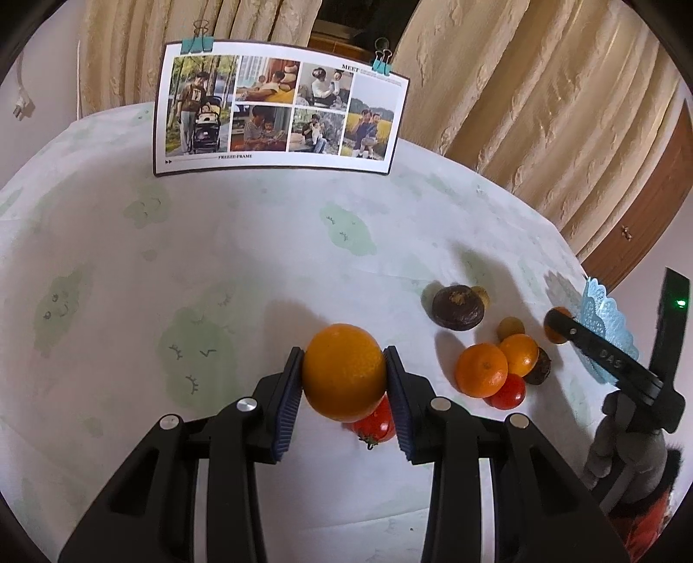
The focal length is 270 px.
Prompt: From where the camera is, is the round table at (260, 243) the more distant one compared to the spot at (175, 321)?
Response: Yes.

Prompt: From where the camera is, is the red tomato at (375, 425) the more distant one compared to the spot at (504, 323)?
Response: No.

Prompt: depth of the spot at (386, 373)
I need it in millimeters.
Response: The spot at (386, 373) sits about 105 mm away.

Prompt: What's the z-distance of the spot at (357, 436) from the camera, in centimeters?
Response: Maybe 13.1 cm.

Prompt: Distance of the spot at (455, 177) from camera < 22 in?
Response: Yes.

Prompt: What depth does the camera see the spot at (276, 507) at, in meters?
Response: 0.093 m from the camera.

